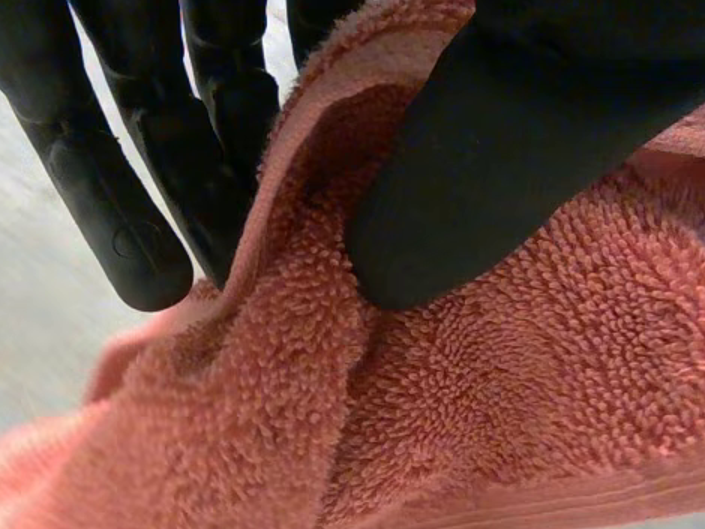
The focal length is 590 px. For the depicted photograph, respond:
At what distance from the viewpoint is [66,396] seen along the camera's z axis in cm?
59.7

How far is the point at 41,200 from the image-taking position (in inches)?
26.59

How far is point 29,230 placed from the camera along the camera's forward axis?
0.658m

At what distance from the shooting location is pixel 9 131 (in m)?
0.699

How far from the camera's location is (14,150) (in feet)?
2.270

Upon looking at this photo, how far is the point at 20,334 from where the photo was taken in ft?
2.002

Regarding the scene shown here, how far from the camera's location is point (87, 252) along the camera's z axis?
66.3cm

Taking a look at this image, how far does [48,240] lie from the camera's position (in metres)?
0.659

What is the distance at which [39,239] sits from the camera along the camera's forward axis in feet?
2.157
